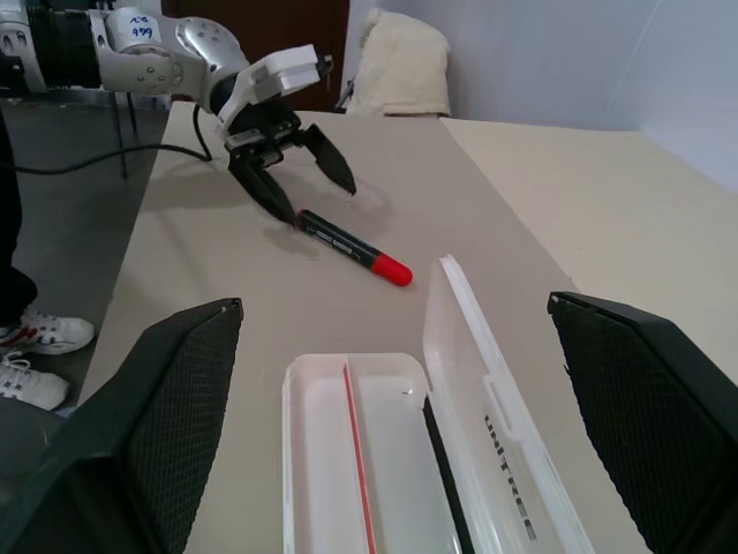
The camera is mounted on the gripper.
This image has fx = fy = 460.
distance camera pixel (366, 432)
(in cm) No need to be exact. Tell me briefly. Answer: Somewhere near 26 cm.
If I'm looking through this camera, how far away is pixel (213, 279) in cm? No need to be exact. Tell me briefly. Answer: About 35 cm.
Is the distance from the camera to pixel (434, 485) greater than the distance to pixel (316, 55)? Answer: no
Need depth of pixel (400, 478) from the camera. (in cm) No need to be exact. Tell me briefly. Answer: Close to 24 cm.
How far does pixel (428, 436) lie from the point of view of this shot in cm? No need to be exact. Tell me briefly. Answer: Approximately 27 cm.
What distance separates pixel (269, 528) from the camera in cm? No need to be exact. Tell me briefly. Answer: Roughly 22 cm.
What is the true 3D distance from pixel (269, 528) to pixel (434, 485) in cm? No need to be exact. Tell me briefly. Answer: I get 9 cm.
